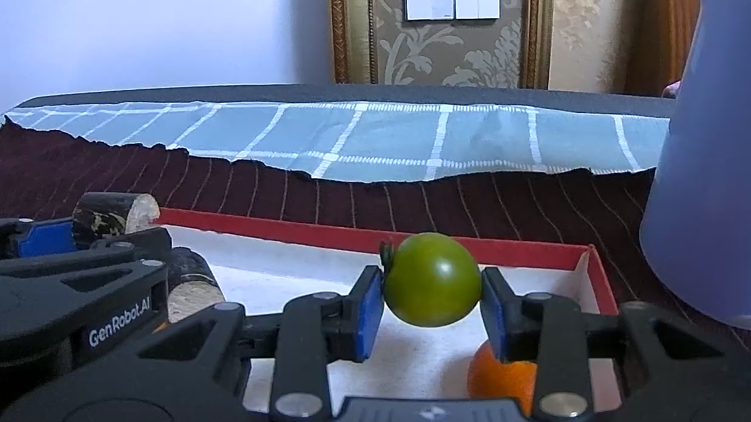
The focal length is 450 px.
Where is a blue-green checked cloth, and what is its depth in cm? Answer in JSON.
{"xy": [337, 133], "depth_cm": 43.6}
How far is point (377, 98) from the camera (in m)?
0.513
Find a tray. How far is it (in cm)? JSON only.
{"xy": [301, 233], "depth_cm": 23.7}
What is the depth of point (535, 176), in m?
0.339
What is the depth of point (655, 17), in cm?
83.6
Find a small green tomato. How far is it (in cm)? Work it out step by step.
Location: (432, 288)
Opposite edges: (427, 233), (435, 327)
Size in the image = √((435 − 427)² + (327 − 233)²) = 94 px
True size ≈ 2.9 cm
Depth = focal length × true size / size in the image = 450 × 2.9 / 94 = 13.9 cm
